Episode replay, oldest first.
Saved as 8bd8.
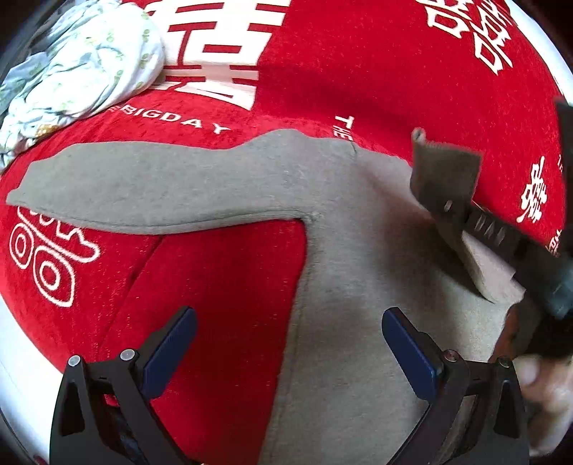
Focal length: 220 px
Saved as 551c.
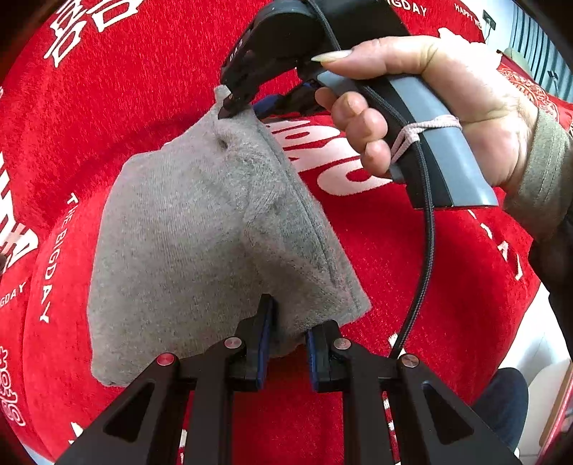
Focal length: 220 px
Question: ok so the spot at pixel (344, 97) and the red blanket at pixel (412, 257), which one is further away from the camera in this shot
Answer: the red blanket at pixel (412, 257)

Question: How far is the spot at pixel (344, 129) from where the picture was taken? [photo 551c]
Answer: approx. 103mm

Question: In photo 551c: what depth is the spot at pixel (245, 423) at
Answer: approx. 111mm

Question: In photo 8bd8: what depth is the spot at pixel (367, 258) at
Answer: approx. 175mm

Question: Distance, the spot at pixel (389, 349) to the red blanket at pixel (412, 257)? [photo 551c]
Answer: approx. 86mm

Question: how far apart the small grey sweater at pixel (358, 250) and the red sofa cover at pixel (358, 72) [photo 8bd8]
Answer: approx. 313mm

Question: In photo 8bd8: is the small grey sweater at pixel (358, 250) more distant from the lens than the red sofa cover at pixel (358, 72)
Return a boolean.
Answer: false

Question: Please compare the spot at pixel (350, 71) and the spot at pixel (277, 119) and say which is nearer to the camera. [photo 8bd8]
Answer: the spot at pixel (350, 71)

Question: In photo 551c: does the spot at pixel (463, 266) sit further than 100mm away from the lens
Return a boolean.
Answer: true

